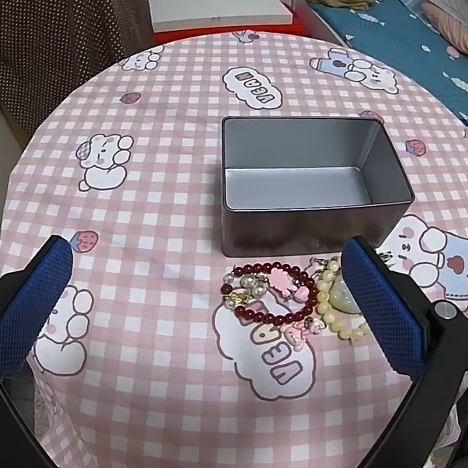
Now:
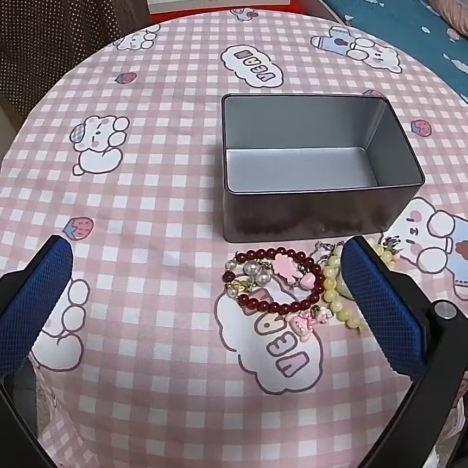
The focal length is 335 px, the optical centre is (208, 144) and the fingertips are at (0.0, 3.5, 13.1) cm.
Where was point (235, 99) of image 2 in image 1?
[235, 121]
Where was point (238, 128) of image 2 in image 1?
[237, 149]
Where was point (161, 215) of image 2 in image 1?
[163, 230]
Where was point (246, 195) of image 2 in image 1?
[244, 212]
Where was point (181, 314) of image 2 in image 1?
[180, 323]
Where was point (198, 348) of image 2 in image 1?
[195, 355]
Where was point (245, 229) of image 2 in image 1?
[242, 245]
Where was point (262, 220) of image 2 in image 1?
[258, 236]
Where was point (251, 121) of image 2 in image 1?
[250, 142]
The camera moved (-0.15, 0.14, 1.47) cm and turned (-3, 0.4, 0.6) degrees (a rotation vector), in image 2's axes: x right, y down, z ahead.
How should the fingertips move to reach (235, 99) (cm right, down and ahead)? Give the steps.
Match in image 1: (235, 121)
Lens distortion: small
Without the rotation = (235, 121) rotated by (3, -0.4, -0.6) degrees = (232, 103)
Disparity in y = 103 - 99 = 4 px, too small to triangulate
Estimated depth ~ 26.1 cm
Right of the camera = (x - centre x) * depth / focal length = (235 - 208) * 26.1 / 335 = 2.1 cm
Down from the camera = (y - centre y) * depth / focal length = (99 - 144) * 26.1 / 335 = -3.5 cm
Offset = (right, down, depth) - fingertips = (2.1, -3.5, 26.1) - (0.0, 3.5, 13.1) = (2.1, -7.0, 13.0) cm
Between the fingers? no
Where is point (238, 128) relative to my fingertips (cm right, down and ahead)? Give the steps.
Match in image 1: (237, 149)
Lens distortion: small
Without the rotation = (237, 149) rotated by (3, -0.4, -0.6) degrees = (235, 131)
Disparity in x = 235 - 238 = -3 px, too small to triangulate
Estimated depth ~ 28.7 cm
Right of the camera = (x - centre x) * depth / focal length = (238 - 208) * 28.7 / 335 = 2.6 cm
Down from the camera = (y - centre y) * depth / focal length = (128 - 144) * 28.7 / 335 = -1.4 cm
Offset = (right, down, depth) - fingertips = (2.6, -1.4, 28.7) - (0.0, 3.5, 13.1) = (2.6, -4.9, 15.6) cm
Between the fingers? no
